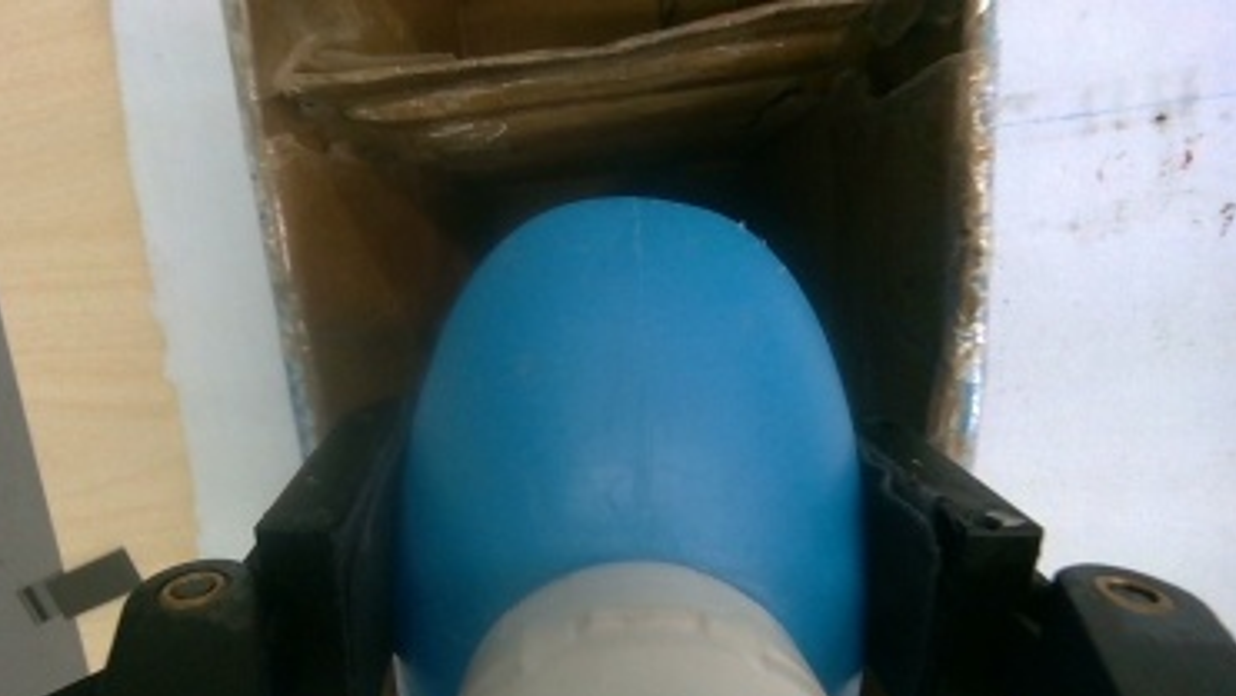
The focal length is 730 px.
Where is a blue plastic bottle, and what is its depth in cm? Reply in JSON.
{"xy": [634, 431], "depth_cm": 7.4}
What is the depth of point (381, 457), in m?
0.09
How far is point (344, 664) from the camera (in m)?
0.07
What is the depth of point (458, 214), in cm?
20.6
